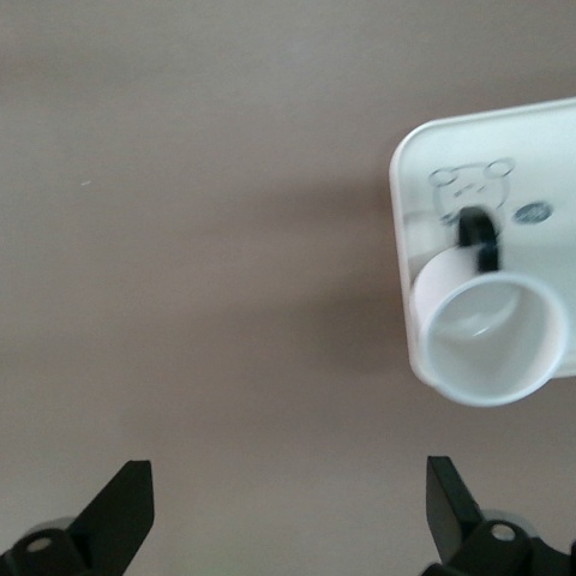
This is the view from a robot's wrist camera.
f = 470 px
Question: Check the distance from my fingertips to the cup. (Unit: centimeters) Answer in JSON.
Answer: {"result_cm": 27.2}

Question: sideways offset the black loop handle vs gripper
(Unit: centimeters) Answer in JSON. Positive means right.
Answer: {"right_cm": 10.9}

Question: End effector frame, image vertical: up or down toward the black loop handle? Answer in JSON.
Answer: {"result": "up"}

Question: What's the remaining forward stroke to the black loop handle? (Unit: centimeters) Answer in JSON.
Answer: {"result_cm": 13.9}

